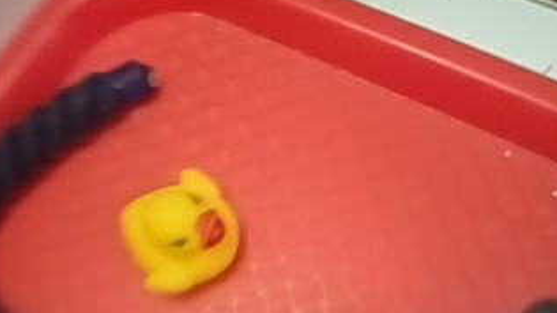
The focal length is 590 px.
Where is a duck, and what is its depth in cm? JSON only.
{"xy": [179, 229], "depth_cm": 15.5}
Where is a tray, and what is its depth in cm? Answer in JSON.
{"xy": [423, 188], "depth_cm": 17.9}
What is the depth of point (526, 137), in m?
0.178
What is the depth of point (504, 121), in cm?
17.9
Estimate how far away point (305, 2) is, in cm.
18.8
